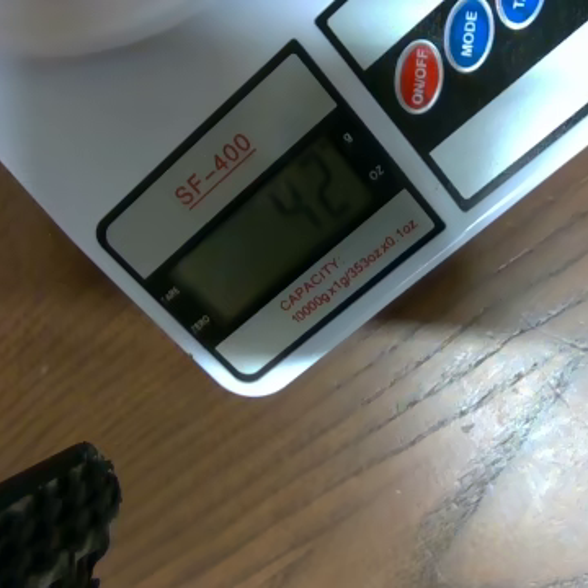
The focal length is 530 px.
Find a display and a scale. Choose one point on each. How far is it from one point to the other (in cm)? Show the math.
Display: at (314, 201), depth ≈ 12.8 cm
Scale: at (267, 155), depth ≈ 12.5 cm
Difference in the image plane ≈ 1.5 cm
Depth difference = 12.8 - 12.5 = 0.3 cm
Total distance = sqrt(difference in the image plane^2 + depth difference^2) = sqrt(1.5^2 + 0.3^2) = 1.5 cm
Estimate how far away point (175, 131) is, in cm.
12.3
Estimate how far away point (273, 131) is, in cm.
12.3
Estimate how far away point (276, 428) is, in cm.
16.2
